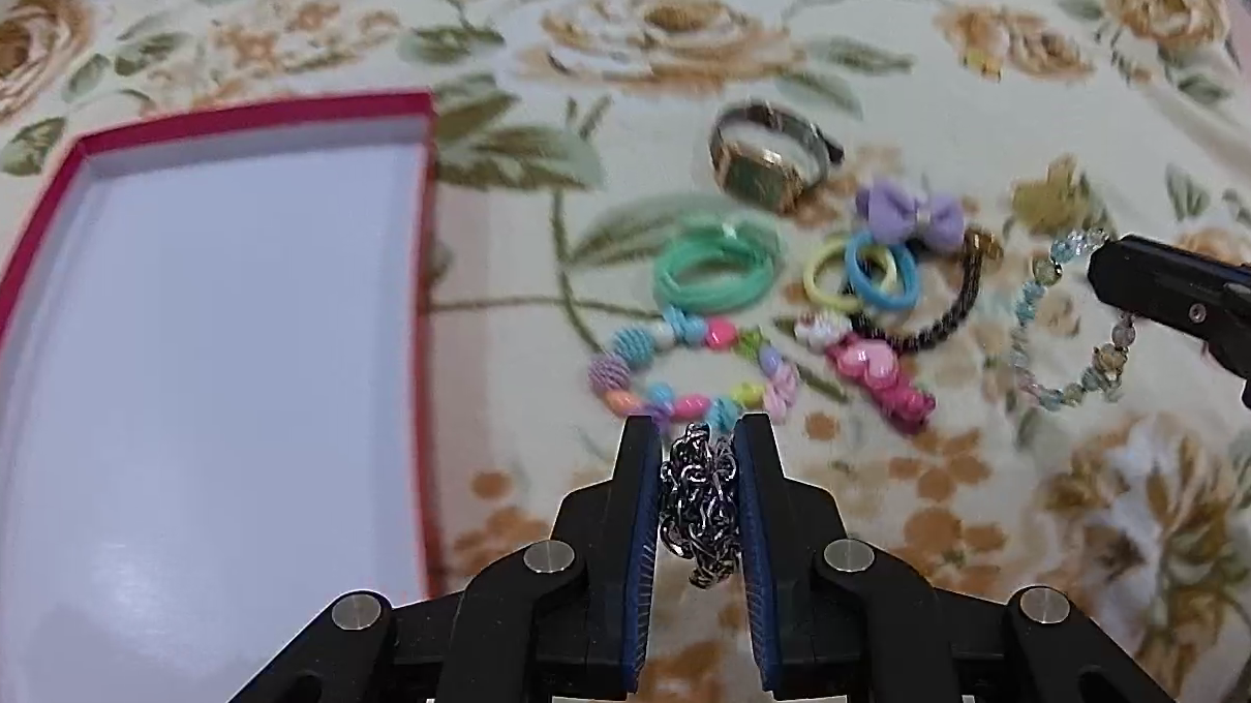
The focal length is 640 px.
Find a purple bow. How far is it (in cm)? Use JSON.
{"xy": [896, 216], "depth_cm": 25.9}
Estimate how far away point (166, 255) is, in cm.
21.0
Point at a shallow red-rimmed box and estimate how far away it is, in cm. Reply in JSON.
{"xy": [190, 422], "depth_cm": 17.1}
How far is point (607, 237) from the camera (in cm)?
25.8
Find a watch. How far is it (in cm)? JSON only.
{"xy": [753, 175], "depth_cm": 27.7}
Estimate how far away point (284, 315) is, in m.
0.208
